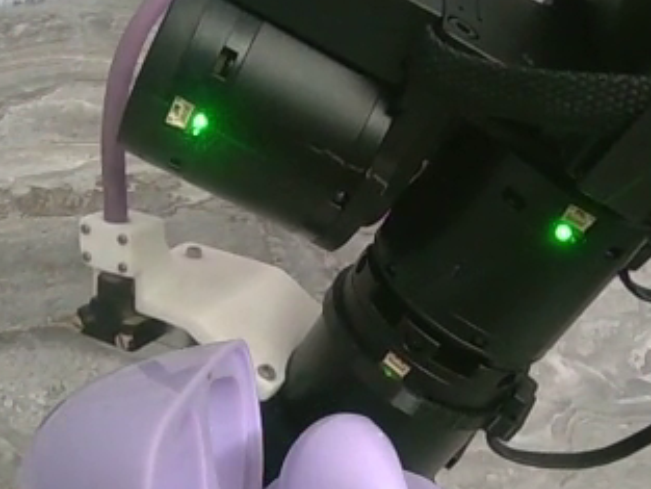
| the point at (331, 94) depth value (centimetres) | 18 |
| the point at (406, 452) depth from viewpoint (centimetres) | 22 |
| camera-to-point at (410, 396) distance (centimetres) | 21 |
| the point at (548, 146)/the point at (42, 123) farther from lens | point at (42, 123) |
| distance from camera to the point at (279, 148) (centimetres) | 18 |
| viewer distance to the point at (531, 127) (centimetres) | 18 |
